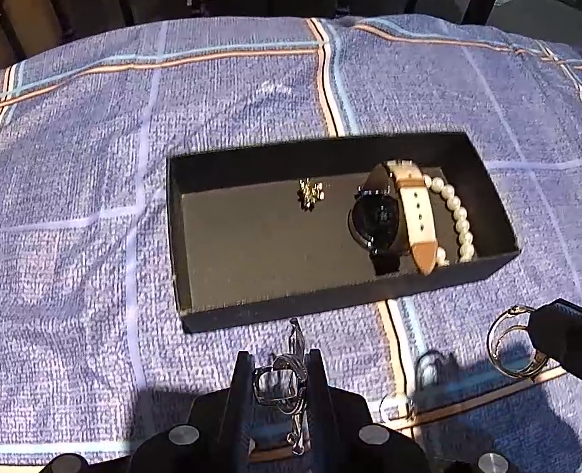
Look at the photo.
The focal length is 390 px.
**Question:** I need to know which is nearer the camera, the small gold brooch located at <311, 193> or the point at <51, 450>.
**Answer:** Comparing the small gold brooch located at <311, 193> with the point at <51, 450>, the nearer to the camera is the point at <51, 450>.

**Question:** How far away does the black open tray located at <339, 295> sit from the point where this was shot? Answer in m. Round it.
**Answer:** Measured from the camera, the black open tray located at <339, 295> is 0.20 metres away.

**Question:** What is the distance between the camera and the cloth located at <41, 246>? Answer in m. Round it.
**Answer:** Along the camera's viewing axis, the cloth located at <41, 246> is 0.22 metres out.

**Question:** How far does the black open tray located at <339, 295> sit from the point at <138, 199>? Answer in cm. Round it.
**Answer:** The black open tray located at <339, 295> lies at a distance from the point at <138, 199> of about 15 centimetres.

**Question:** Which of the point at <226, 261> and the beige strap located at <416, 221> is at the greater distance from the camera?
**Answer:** Looking at the point at <226, 261> and the beige strap located at <416, 221>, the one further back is the point at <226, 261>.

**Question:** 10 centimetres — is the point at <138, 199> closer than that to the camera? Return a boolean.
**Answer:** false

